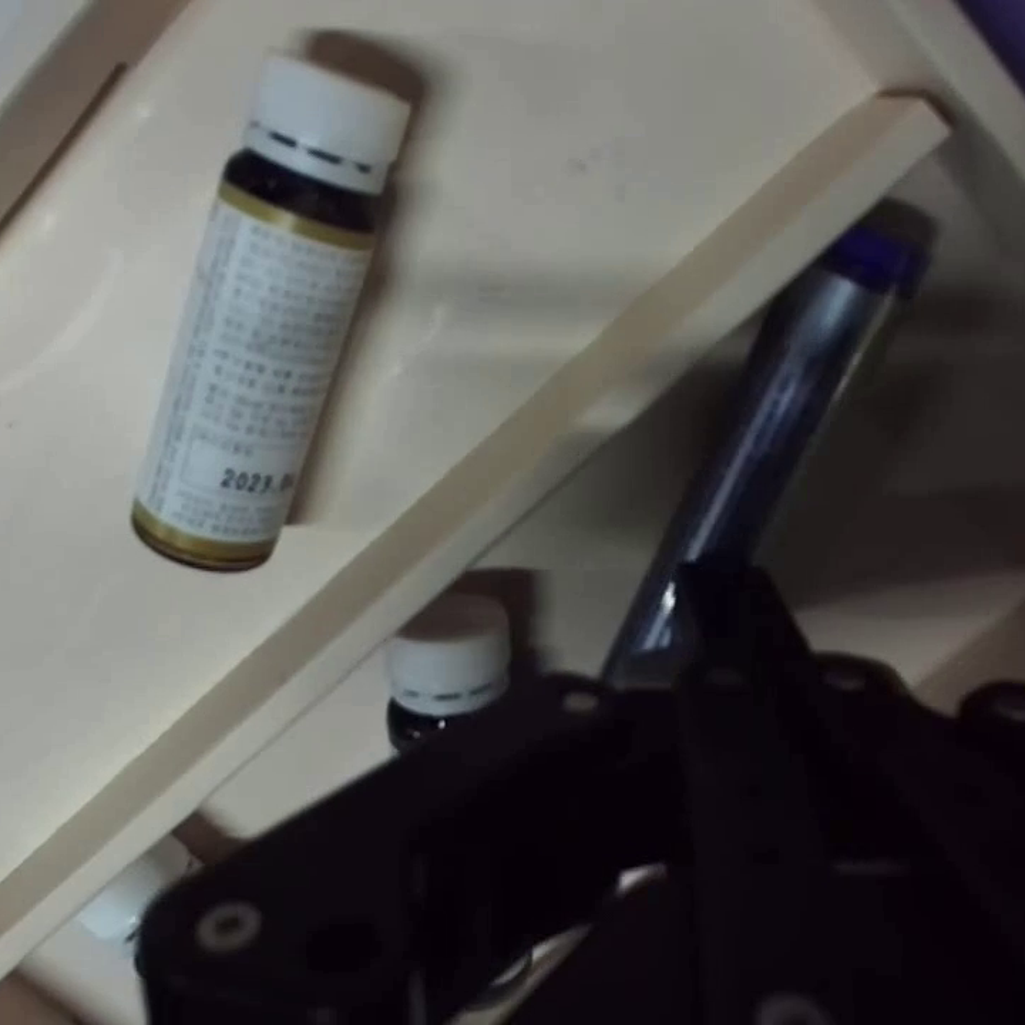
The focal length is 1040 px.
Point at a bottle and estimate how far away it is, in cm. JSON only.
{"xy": [289, 232], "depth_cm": 14.8}
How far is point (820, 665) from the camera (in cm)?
13.1
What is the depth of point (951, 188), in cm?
16.5
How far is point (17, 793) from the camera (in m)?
0.207
